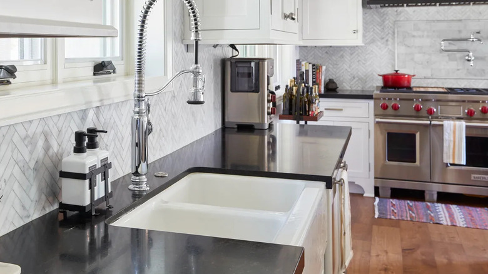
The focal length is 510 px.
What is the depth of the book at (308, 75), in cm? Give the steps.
Opposite edges: (308, 62), (308, 84)
True size: about 21.2 cm
Size in the image = 84 - 62 = 22 px
Distance from the camera = focal length * true size / size in the image = 510 * 21.2 / 22 = 491.5 cm
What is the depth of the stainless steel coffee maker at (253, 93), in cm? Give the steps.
Opposite edges: (255, 57), (255, 128)
True size: about 39.3 cm
Size in the image = 128 - 57 = 71 px
Distance from the camera = focal length * true size / size in the image = 510 * 39.3 / 71 = 282.3 cm
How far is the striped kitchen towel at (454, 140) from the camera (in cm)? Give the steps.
Opposite edges: (454, 120), (454, 164)
True size: about 37.0 cm
Size in the image = 164 - 120 = 44 px
Distance from the camera = focal length * true size / size in the image = 510 * 37.0 / 44 = 428.9 cm
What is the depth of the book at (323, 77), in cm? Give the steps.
Opposite edges: (323, 65), (321, 93)
True size: about 28.6 cm
Size in the image = sqrt((323 - 321)^2 + (93 - 65)^2) = 28 px
Distance from the camera = focal length * true size / size in the image = 510 * 28.6 / 28 = 520.9 cm
